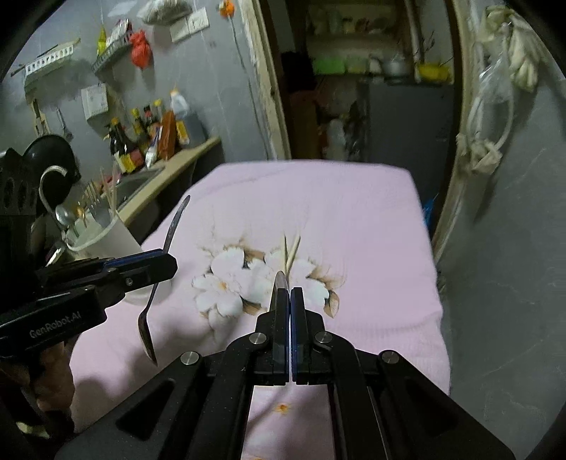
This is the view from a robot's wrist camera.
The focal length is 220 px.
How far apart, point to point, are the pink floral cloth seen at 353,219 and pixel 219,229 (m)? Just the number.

0.211

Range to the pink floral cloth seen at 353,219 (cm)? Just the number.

31.1

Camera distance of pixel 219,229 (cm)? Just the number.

34.3

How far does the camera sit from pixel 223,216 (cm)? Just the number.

36.1

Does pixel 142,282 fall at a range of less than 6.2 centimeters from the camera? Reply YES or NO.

NO.

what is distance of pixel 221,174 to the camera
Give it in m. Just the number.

0.488

